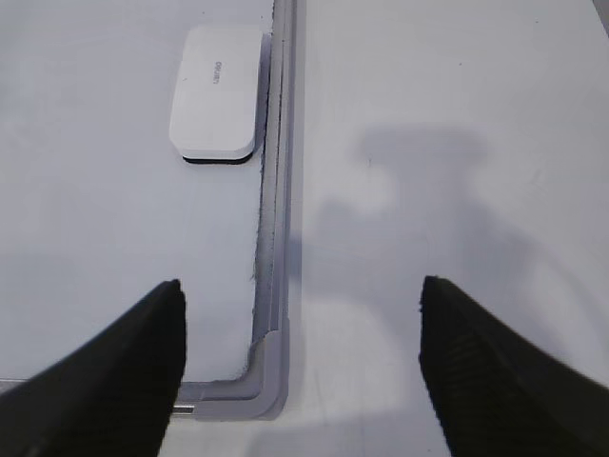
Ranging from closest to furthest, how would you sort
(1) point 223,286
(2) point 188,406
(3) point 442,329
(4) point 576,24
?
(3) point 442,329 → (2) point 188,406 → (1) point 223,286 → (4) point 576,24

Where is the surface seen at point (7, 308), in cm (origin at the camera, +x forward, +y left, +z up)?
(30.4, 19.4, -6.3)

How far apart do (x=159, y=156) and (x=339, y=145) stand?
0.142m

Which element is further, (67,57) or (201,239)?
(67,57)

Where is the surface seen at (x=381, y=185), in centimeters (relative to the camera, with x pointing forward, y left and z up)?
(36.2, -5.8, 2.0)

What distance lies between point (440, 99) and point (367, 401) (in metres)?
0.255

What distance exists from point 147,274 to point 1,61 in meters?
0.259

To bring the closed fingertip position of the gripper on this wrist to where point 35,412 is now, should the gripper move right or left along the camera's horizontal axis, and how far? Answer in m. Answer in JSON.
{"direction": "left", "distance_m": 0.037}

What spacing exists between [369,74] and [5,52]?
0.327m

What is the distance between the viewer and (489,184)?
36.1 cm

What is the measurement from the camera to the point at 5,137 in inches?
14.65

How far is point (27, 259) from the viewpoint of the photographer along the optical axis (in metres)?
0.321

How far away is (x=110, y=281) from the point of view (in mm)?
314

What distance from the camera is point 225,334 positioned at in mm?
291

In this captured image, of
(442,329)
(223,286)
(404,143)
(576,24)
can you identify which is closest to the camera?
(442,329)

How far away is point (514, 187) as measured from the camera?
36.0 cm

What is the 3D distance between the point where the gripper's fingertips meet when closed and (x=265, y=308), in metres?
0.184

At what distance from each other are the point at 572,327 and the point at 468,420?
0.848ft

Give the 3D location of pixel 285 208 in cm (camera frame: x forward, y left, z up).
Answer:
(34.9, 1.6, 0.1)

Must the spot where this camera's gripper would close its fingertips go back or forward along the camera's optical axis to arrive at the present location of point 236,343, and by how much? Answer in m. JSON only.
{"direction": "forward", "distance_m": 0.166}

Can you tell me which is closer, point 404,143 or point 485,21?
point 404,143

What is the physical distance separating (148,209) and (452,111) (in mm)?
259

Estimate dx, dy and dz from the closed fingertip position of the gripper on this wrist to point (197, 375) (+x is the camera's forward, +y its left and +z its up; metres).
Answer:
(0.157, 0.064, -0.072)

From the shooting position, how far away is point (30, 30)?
43.7 centimetres

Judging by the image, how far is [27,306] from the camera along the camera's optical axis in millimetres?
305

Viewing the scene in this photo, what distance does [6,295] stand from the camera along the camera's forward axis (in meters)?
0.308

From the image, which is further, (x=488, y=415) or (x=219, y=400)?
(x=219, y=400)
